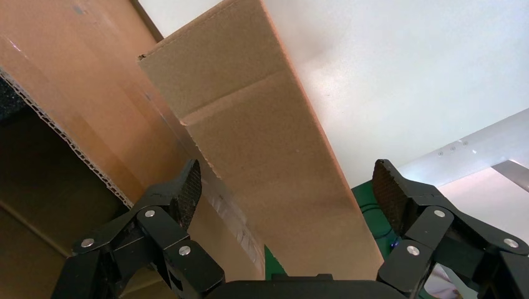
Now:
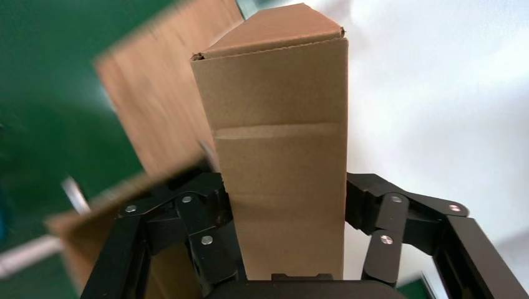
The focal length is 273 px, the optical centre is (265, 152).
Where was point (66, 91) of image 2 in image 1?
out of view
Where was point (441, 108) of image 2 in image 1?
out of view
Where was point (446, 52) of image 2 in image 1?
out of view
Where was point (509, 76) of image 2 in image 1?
out of view
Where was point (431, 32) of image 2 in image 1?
out of view
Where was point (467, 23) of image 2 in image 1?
out of view
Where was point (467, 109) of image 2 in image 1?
out of view
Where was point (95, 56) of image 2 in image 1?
out of view
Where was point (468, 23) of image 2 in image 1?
out of view
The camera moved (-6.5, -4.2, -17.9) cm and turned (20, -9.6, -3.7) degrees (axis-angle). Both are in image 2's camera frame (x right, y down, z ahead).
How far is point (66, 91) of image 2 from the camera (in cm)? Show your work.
Same point in image 1: out of view, so can't triangulate
Depth by eye: about 53.1 cm
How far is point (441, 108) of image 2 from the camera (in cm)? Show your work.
Same point in image 1: out of view, so can't triangulate
Depth by eye: about 45.7 cm
